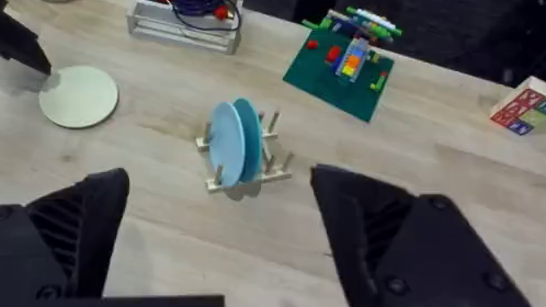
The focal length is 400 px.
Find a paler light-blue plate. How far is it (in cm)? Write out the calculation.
Pixel: (226, 151)
Edges: (227, 102), (227, 185)
Span in the image = 185 - 102 = 83 px
Real span ≈ 10.9 cm
Distance from the camera = focal length · real span / span in the image = 400 · 10.9 / 83 = 52.5 cm
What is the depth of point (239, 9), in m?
0.699
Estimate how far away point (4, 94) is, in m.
0.606
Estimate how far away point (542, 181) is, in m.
0.650
